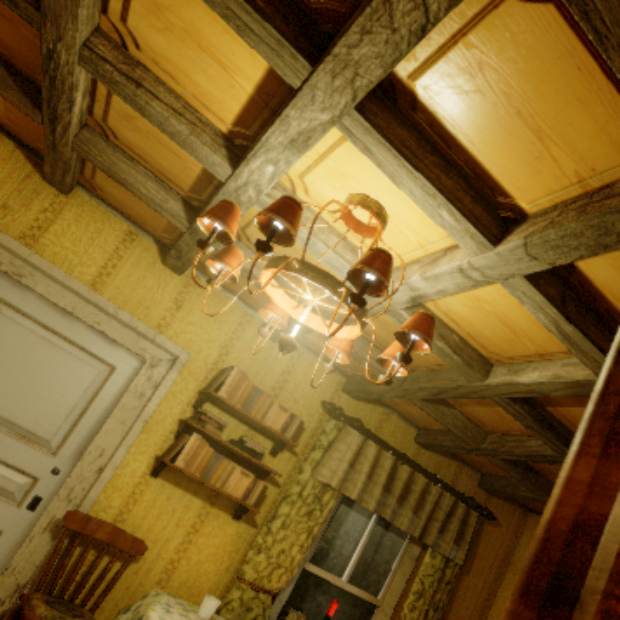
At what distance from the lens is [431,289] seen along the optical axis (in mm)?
2480

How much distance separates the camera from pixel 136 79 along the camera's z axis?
2.48 meters

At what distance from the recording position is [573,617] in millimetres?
499

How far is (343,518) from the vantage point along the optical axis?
14.6 ft

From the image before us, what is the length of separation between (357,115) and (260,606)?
345 cm

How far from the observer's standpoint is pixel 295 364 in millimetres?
4439

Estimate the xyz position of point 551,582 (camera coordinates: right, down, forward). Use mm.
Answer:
(262, 295, 545)

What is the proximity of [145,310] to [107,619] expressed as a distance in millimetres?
2104

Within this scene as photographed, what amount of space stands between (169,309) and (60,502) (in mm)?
1476

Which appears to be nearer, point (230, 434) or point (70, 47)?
point (70, 47)

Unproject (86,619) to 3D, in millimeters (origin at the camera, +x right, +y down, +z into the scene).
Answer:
(-1329, 1853, 3211)

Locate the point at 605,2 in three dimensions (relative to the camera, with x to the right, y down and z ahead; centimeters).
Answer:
(61, -62, 120)

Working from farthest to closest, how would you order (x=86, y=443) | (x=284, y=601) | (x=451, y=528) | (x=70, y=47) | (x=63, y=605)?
(x=451, y=528) → (x=284, y=601) → (x=86, y=443) → (x=63, y=605) → (x=70, y=47)

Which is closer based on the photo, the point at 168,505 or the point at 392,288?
the point at 392,288

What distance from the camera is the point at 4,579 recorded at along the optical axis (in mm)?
3431

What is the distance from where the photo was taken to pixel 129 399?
3907 millimetres

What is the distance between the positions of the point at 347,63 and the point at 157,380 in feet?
9.33

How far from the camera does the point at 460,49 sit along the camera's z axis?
5.30 ft

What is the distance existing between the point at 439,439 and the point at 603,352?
8.06 ft

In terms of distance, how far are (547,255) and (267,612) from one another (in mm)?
3336

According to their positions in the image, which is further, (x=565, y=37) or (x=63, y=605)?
(x=63, y=605)

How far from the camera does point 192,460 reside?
377 cm

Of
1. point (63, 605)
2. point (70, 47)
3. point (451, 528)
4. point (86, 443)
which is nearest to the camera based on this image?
point (70, 47)
